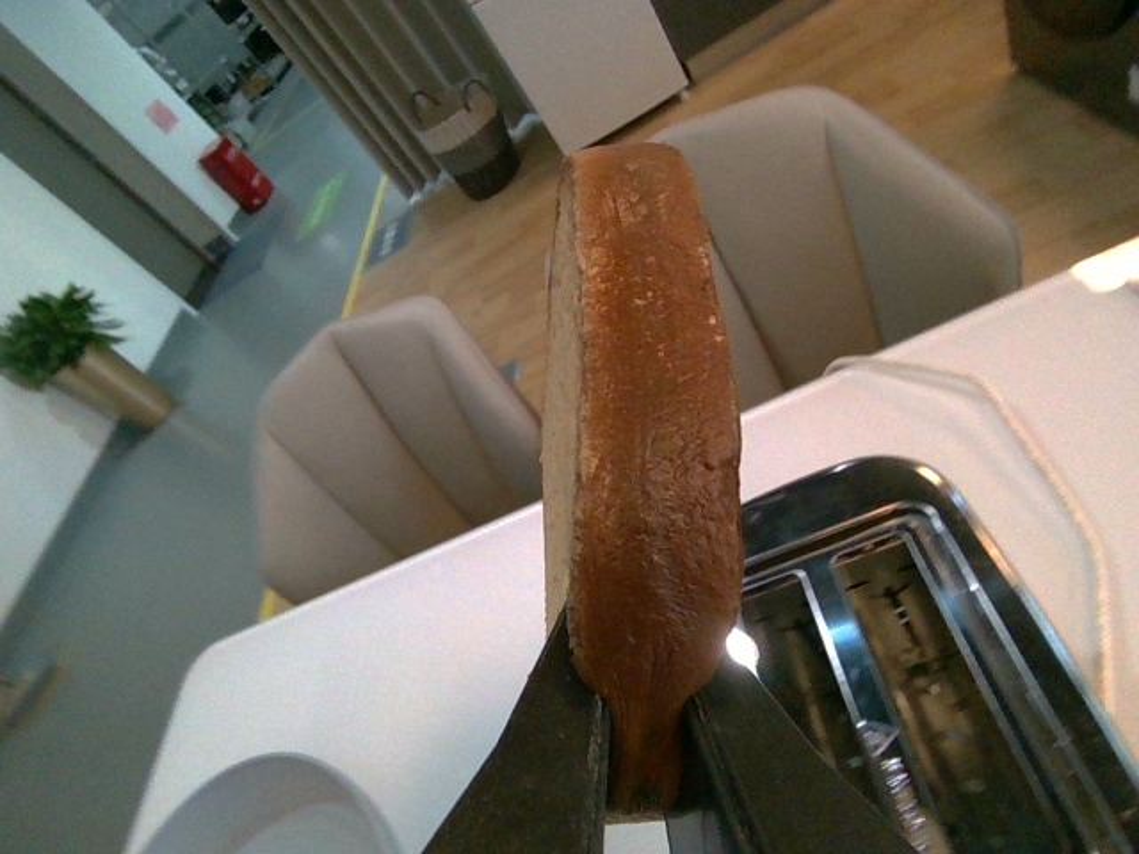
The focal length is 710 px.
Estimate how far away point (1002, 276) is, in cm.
68.4
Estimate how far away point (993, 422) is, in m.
0.562
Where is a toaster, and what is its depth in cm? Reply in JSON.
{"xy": [908, 623], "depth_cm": 39.4}
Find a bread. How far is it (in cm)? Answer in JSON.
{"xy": [645, 445], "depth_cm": 7.7}
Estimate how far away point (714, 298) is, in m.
0.087
